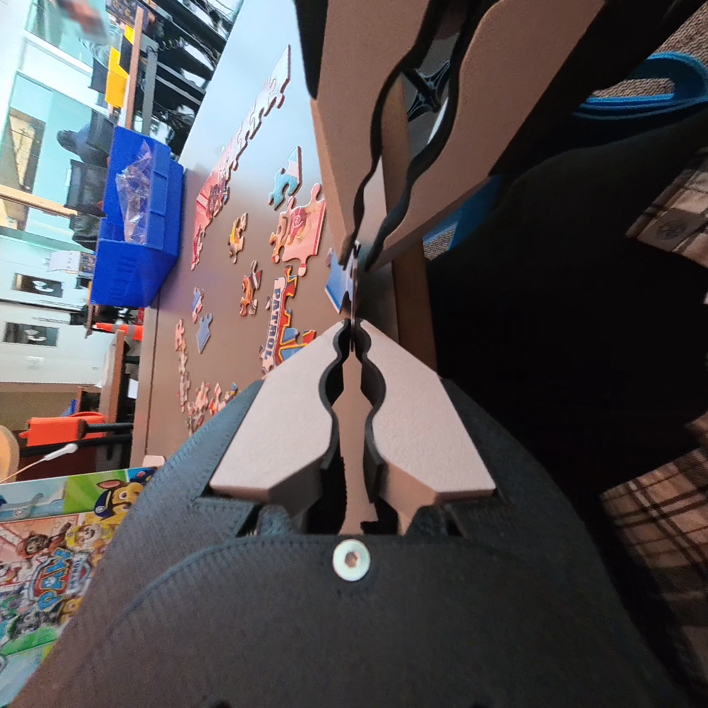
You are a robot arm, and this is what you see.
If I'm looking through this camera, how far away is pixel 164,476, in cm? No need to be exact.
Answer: 7 cm
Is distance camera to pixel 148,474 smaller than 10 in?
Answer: nope
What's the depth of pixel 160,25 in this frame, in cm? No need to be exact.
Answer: 215 cm
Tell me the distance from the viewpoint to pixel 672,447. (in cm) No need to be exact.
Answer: 15 cm
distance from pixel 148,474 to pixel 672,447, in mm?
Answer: 473 mm
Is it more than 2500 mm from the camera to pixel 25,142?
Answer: yep
